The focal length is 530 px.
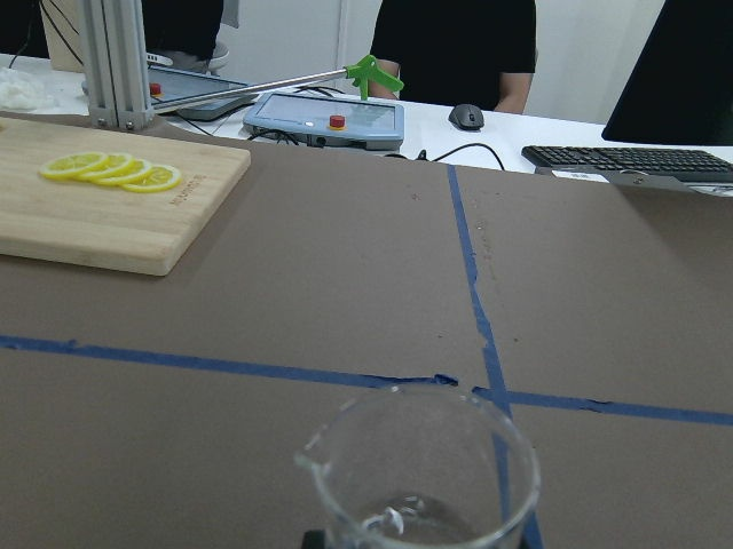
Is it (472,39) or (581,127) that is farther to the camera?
(472,39)

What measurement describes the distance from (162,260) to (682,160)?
1051mm

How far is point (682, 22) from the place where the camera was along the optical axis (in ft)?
2.031

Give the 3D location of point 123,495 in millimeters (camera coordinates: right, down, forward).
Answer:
(-114, 104, 246)

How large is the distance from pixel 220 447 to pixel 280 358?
7.4 centimetres

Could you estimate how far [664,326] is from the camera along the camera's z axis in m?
0.415

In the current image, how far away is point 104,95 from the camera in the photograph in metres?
0.607

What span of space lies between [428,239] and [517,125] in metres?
0.852

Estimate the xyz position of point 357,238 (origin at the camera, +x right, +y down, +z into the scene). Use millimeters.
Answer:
(-9, -31, 481)

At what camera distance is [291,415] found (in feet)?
0.979

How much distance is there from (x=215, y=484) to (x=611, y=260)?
40.3 centimetres

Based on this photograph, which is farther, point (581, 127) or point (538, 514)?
point (581, 127)

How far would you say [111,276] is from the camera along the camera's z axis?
391 mm

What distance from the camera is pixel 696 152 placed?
1124 millimetres

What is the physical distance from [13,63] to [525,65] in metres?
1.296

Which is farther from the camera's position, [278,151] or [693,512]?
[278,151]

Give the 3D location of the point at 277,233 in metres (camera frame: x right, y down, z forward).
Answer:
(-0.080, -0.035, 0.471)

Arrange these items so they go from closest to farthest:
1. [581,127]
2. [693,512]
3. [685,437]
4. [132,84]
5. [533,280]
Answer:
[693,512], [685,437], [533,280], [132,84], [581,127]

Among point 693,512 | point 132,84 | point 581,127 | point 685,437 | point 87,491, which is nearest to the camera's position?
point 87,491

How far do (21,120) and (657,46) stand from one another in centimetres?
74.2

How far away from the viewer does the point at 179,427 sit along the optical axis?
0.929 feet

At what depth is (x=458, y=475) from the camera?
22.1cm

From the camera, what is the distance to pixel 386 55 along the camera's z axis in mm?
1532
